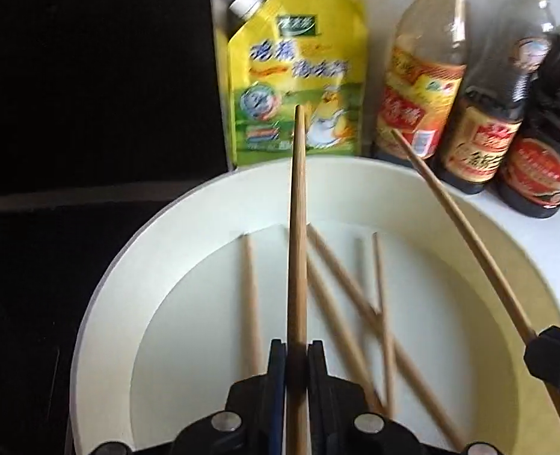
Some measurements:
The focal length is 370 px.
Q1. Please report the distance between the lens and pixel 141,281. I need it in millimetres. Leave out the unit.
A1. 219

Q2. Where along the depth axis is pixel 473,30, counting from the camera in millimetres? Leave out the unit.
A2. 254

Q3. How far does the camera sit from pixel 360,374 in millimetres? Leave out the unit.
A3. 209

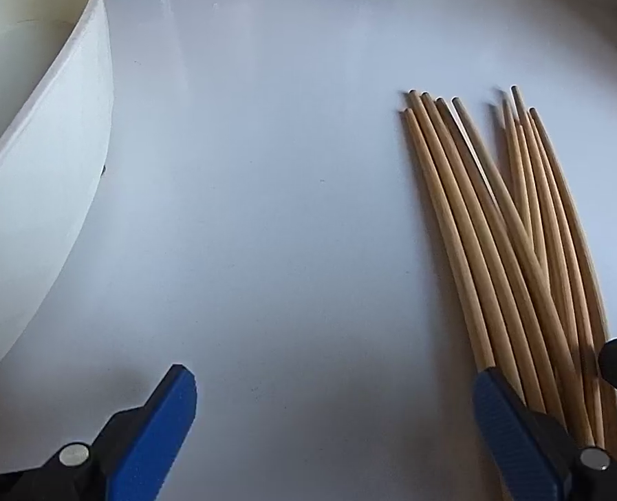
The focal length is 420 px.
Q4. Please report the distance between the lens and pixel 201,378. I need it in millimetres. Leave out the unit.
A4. 143

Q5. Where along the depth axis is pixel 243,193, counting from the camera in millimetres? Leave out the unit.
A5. 179

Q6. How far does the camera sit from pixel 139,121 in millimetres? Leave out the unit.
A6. 197

